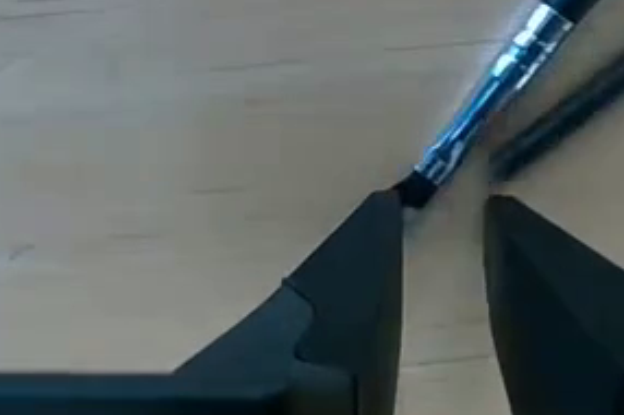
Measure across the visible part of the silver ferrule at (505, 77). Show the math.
Real span ≈ 2.9 cm
Endpoints: (426, 177), (557, 14)
Span in the image = √((557 − 426)² + (177 − 14)²) = 209 px
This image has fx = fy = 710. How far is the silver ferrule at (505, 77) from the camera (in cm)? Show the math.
Depth = focal length × real span ÷ span in the image = 710 × 2.9 ÷ 209 = 9.9 cm
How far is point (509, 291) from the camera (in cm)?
9.0
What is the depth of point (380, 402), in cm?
7.3
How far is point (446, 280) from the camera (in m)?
0.110
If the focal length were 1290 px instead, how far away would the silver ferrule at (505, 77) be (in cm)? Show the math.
Depth = focal length × real span ÷ span in the image = 1290 × 2.9 ÷ 209 = 17.9 cm
